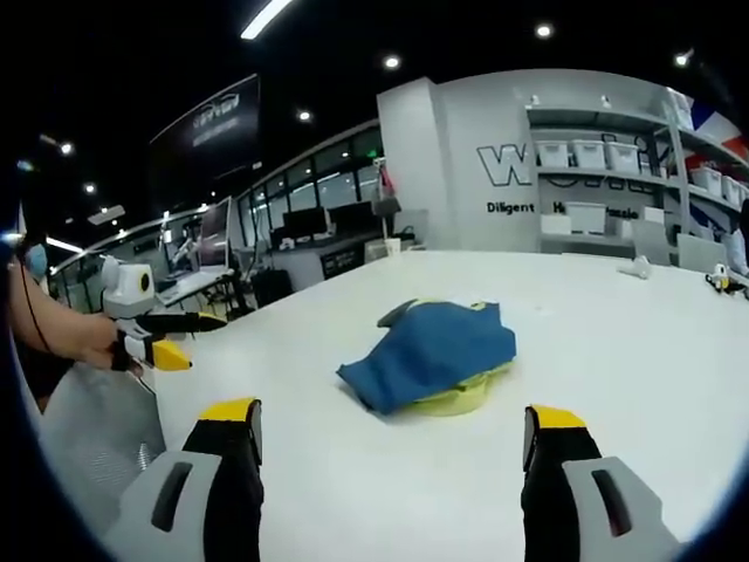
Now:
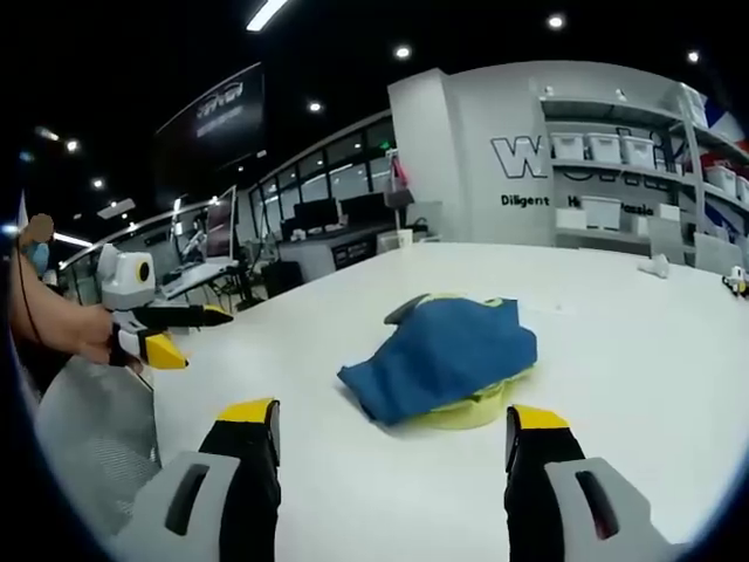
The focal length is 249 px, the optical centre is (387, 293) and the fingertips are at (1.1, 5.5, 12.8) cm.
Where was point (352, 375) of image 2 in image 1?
[350, 373]
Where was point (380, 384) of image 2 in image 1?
[376, 379]
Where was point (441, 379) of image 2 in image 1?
[431, 374]
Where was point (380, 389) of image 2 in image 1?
[376, 383]
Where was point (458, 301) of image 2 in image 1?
[445, 305]
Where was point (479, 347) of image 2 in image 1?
[463, 344]
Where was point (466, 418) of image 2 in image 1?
[452, 406]
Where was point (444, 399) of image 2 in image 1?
[433, 390]
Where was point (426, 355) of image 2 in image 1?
[417, 353]
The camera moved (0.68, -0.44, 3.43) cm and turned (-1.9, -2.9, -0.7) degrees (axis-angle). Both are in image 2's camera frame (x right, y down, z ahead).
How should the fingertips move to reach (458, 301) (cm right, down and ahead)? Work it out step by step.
Same point in image 1: (445, 305)
Lens distortion: small
Without the rotation = (445, 305) rotated by (1.9, 2.9, 0.7) degrees = (458, 298)
Disparity in y = 298 - 301 = -3 px, too small to triangulate
Estimated depth ≈ 30.6 cm
Right of the camera ≈ 8.9 cm
Down from the camera ≈ 0.9 cm
From the fingertips = (right, down, depth) - fingertips = (8.9, 0.9, 30.6) - (1.1, 5.5, 12.8) = (7.8, -4.6, 17.8) cm
Would closing now pinch that exact spot? no
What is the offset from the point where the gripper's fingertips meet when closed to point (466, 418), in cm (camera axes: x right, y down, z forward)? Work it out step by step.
Same point in image 1: (452, 406)
Lens distortion: too large to triangulate
Estimated depth ≈ 20.9 cm
Right of the camera ≈ 7.6 cm
Down from the camera ≈ 12.0 cm
From the fingertips = (right, down, depth) - fingertips = (7.6, 12.0, 20.9) - (1.1, 5.5, 12.8) = (6.5, 6.5, 8.1) cm
Would closing now pinch that exact spot? no
